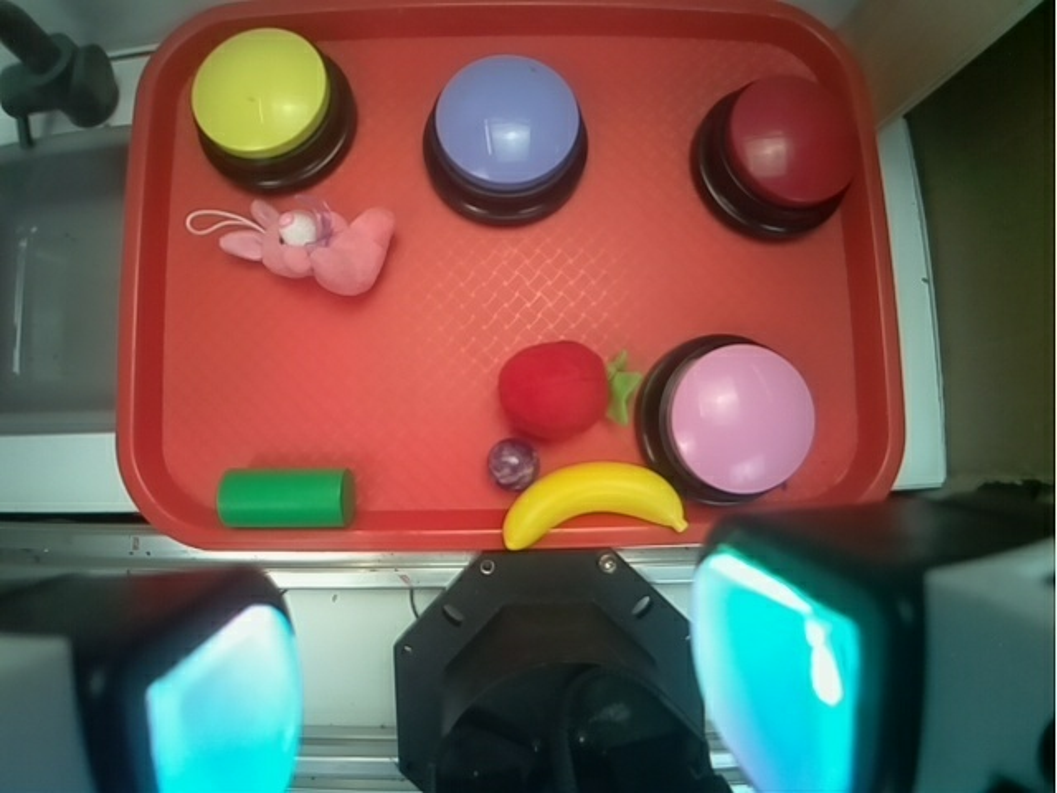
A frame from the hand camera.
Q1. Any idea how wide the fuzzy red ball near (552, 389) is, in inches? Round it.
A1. 2 in

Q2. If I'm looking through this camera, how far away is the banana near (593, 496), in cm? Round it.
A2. 26 cm

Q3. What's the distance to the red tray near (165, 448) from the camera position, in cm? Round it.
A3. 28 cm

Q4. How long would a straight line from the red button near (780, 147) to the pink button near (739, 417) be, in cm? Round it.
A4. 13 cm

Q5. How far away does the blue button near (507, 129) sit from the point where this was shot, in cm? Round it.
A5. 26 cm

